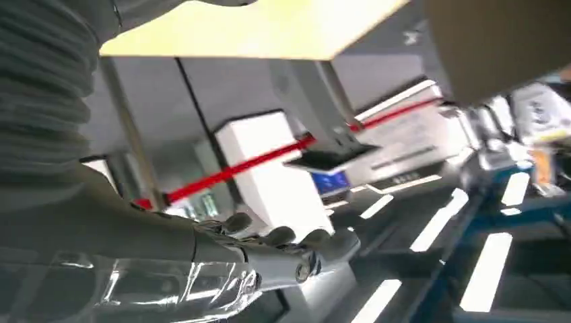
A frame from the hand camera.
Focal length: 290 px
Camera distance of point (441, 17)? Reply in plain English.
From the viewpoint of this photo, point (441, 17) is 0.308 m away.
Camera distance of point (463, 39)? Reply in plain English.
From the viewpoint of this photo, point (463, 39) is 0.289 m away.
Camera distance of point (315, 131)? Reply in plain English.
From the viewpoint of this photo, point (315, 131) is 1.465 m away.
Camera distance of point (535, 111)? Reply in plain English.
From the viewpoint of this photo, point (535, 111) is 1.642 m away.
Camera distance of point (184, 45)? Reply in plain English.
From the viewpoint of this photo, point (184, 45) is 0.408 m away.
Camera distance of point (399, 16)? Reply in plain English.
From the viewpoint of this photo, point (399, 16) is 2.834 m away.
